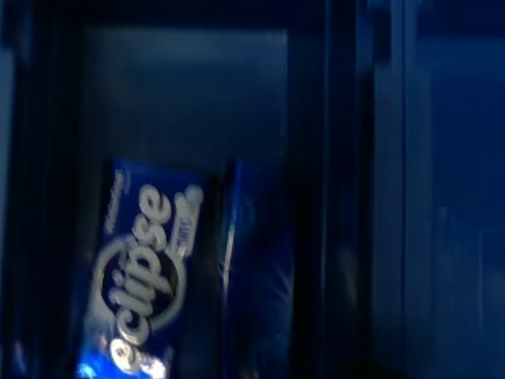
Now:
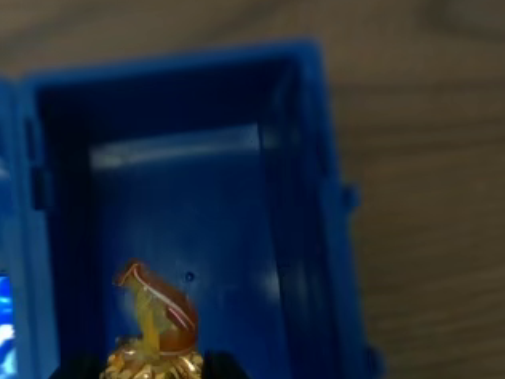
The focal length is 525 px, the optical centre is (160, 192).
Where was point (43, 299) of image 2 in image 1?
[417, 182]
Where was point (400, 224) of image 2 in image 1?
out of view
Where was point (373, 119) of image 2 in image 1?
out of view
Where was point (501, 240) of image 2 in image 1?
out of view
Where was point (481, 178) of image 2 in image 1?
out of view
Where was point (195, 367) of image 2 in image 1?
on the gripper
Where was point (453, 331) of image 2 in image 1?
out of view
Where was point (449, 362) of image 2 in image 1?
out of view
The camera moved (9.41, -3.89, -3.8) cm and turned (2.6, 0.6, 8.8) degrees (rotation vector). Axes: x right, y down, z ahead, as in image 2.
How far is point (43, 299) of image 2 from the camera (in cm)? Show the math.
Match in image 1: (417, 182)
Lens distortion: small
Corrected for the turn = (417, 182) rotated by (-2.6, -0.6, -8.8) degrees = (407, 167)
Shift in x = 407 - 43 = 364 px
Pixels from centre = 407 - 160 = 247 px
Depth = (focal length × move right - pixels from centre × move ahead) / shift = (525 × 9.41 - 247 × (-3.8)) / 364 = (4940.25 - (-938.6)) / 364 = 5878.85 / 364 = 16.2 cm
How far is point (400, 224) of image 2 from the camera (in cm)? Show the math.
Match in image 1: out of view, so can't triangulate
Depth ≈ 24.2 cm
